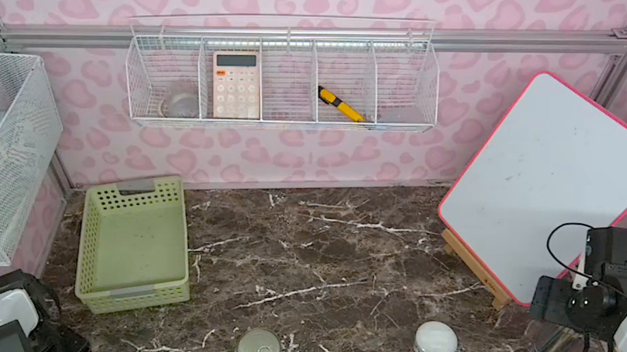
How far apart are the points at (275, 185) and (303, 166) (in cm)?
8.3
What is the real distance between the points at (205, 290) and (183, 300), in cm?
5.3
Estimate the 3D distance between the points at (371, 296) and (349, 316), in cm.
6.6
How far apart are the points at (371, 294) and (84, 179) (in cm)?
75.1
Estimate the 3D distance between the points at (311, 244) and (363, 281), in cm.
14.3
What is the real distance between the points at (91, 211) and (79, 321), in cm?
25.0
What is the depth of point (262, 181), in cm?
127.2
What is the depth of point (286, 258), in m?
1.102
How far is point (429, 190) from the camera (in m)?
1.227
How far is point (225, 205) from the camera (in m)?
1.199
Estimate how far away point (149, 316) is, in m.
1.013
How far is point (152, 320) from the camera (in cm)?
100.6
